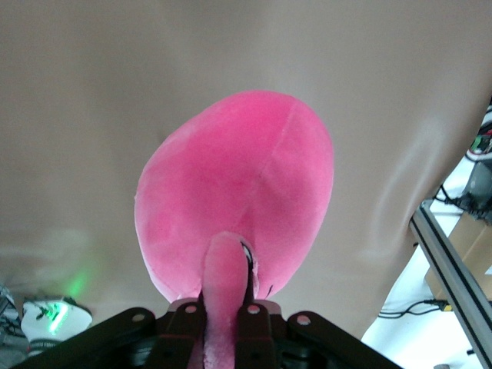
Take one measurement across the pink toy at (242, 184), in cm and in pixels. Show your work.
Real span ≈ 16.6 cm
Edge pixels: (167, 299), (298, 100)
Span in pixels = √((298 − 167)² + (299 − 100)²) = 238 px
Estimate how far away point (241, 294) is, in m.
0.126
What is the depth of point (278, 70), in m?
0.470
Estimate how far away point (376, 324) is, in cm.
101.3
